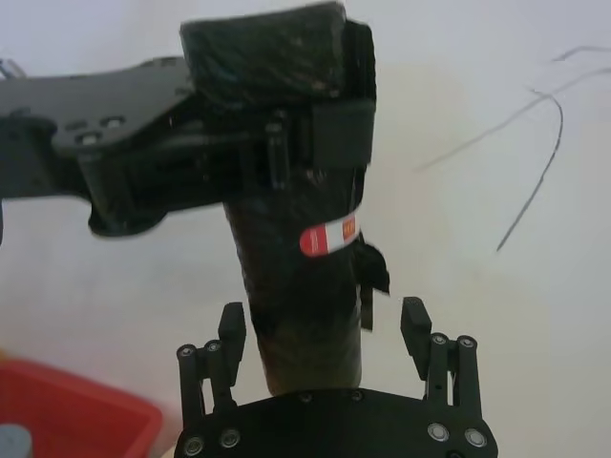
Q1. The spot at pixel 286,315 and the spot at pixel 74,46: which of them is farther from the lens?
A1. the spot at pixel 74,46

Q2. Is distance camera to the spot at pixel 63,177 smaller than 250 millimeters? Write 1 for yes and 0 for no.
A2. 1

Q3. Order the spot at pixel 395,165 and the spot at pixel 319,364 by distance to the camera: which is closest?
A3. the spot at pixel 319,364

Q4. How far is the spot at pixel 316,18 from me, looking through this camera, in millimetres?
A4. 91 millimeters

Q5. Between the spot at pixel 74,46 and the spot at pixel 395,165, what's the distance, in millimetres?
A5. 249 millimeters

Q6. How far from the camera would you say the spot at pixel 418,37 is, in millimetres?
A6. 234 millimeters

